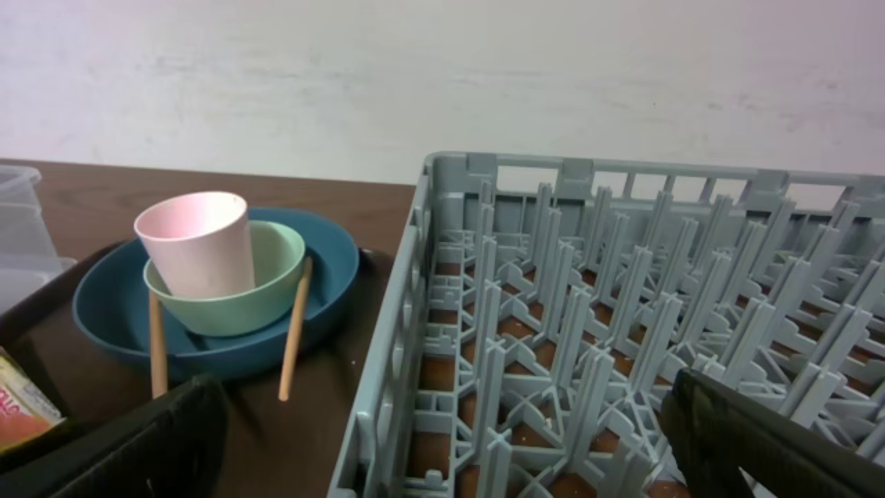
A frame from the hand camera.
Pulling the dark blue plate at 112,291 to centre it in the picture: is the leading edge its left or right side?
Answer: right
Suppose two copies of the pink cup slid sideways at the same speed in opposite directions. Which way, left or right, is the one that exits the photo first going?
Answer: left
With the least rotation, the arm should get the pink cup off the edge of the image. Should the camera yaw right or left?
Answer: right
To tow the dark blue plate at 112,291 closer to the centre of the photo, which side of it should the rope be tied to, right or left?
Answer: right
